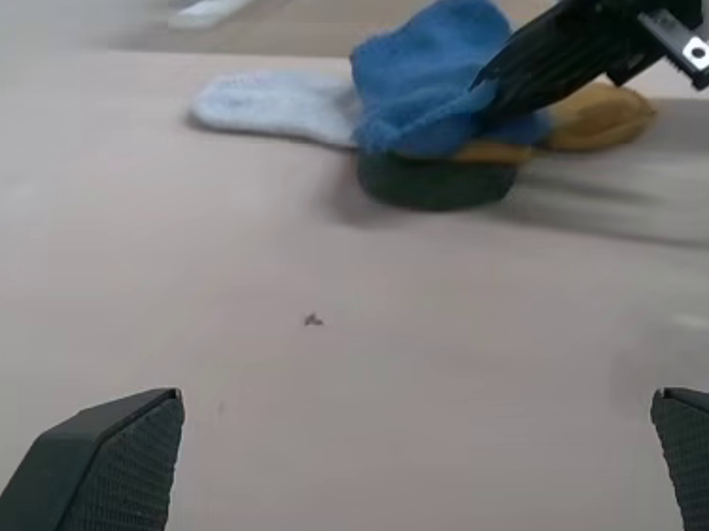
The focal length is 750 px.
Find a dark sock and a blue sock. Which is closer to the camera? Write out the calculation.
Dark sock: at (394, 180), depth ≈ 32.6 cm
Blue sock: at (415, 72), depth ≈ 36.2 cm
Comparison: 32.6 < 36.2
Closer: dark sock
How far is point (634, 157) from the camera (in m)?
0.335
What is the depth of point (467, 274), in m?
0.273
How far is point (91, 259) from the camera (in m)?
0.299
